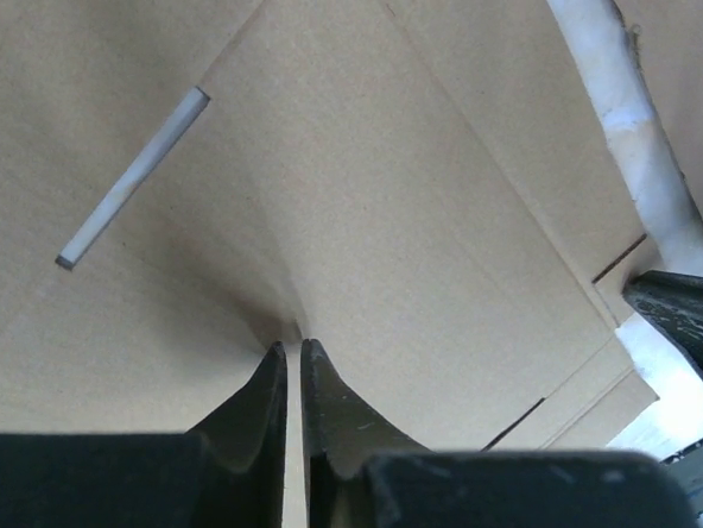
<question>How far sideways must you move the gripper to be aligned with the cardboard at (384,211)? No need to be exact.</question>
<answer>right by 1 in</answer>
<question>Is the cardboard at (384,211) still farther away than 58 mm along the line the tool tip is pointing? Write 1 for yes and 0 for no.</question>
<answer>0</answer>
